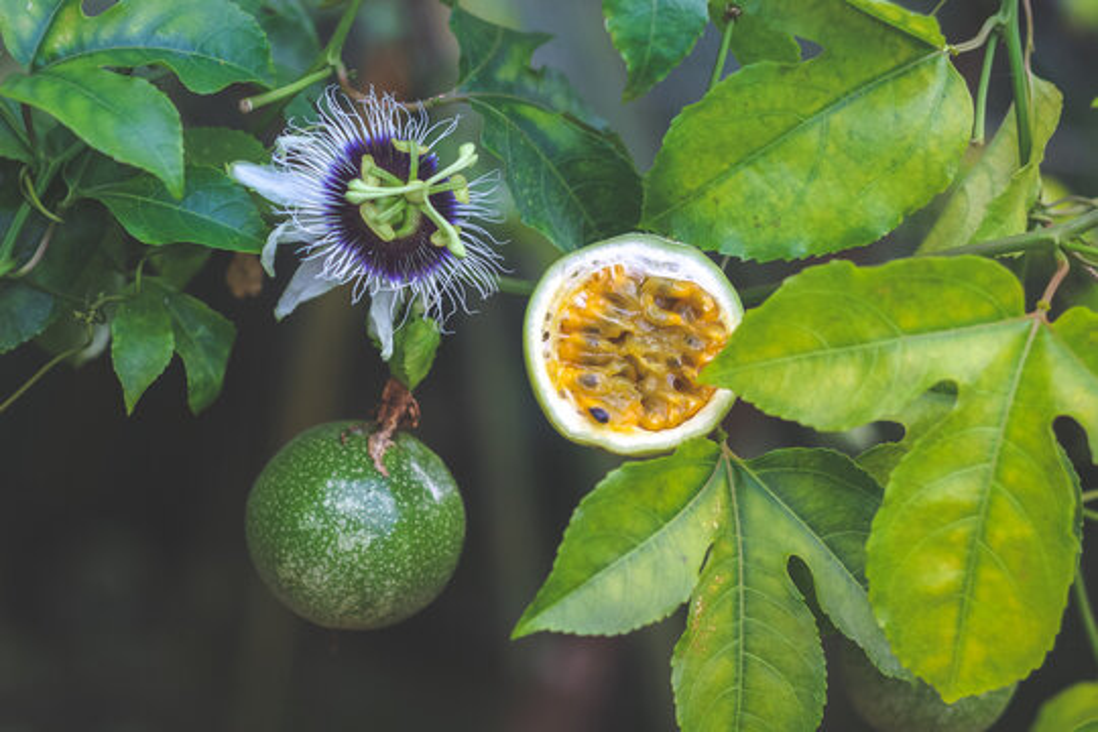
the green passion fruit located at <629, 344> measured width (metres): 0.062
